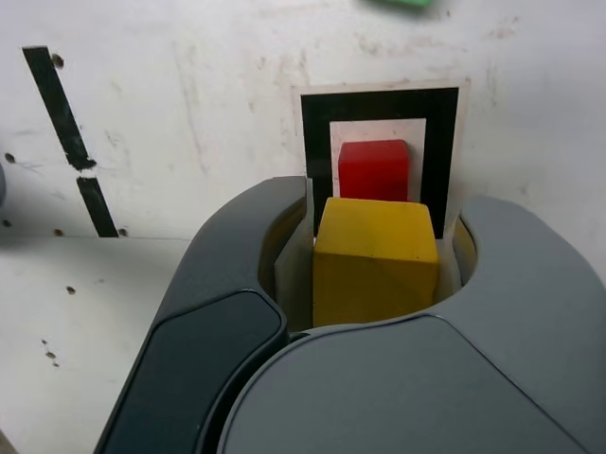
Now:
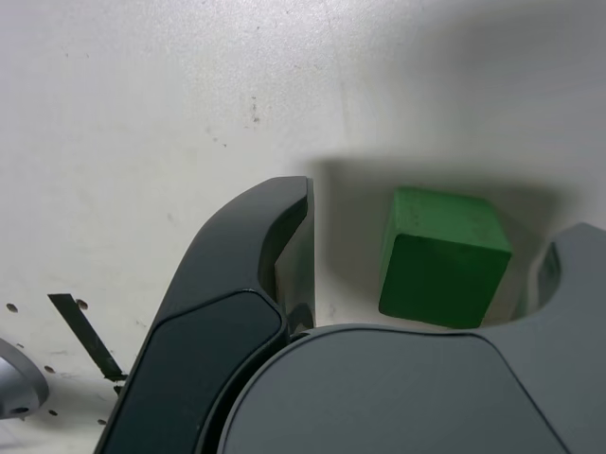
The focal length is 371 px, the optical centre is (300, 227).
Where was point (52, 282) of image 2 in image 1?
[29, 30]
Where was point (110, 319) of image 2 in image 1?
[84, 81]
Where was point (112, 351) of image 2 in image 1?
[81, 127]
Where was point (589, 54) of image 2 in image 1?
out of view
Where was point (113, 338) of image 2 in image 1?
[84, 107]
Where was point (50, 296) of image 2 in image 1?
[25, 51]
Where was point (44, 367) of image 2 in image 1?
[5, 155]
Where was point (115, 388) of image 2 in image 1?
[79, 181]
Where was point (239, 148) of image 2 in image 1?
out of view
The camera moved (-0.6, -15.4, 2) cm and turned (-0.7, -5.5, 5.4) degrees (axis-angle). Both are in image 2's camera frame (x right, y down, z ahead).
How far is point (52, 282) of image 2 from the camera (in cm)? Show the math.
In image 1: (29, 30)
Lens distortion: small
Corrected for the turn = (29, 30) rotated by (0.7, 5.5, -5.4) degrees = (63, 60)
Parallax in y = 60 - 282 = -222 px
Pixels from centre = 60 - 227 = -167 px
Depth = (focal length * move down - pixels from centre * move ahead) / parallax = (371 * (-15.4) - (-167) * 2) / (-222) = (-5713.4 - (-334)) / (-222) = -5379.4 / (-222) = 24.2 cm
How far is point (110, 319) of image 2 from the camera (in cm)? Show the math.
In image 1: (84, 81)
Lens distortion: small
Corrected for the turn = (84, 81) rotated by (0.7, 5.5, -5.4) degrees = (116, 102)
Parallax in y = 102 - 319 = -217 px
Pixels from centre = 102 - 227 = -125 px
Depth = (focal length * move down - pixels from centre * move ahead) / parallax = (371 * (-15.4) - (-125) * 2) / (-217) = (-5713.4 - (-250)) / (-217) = -5463.4 / (-217) = 25.2 cm
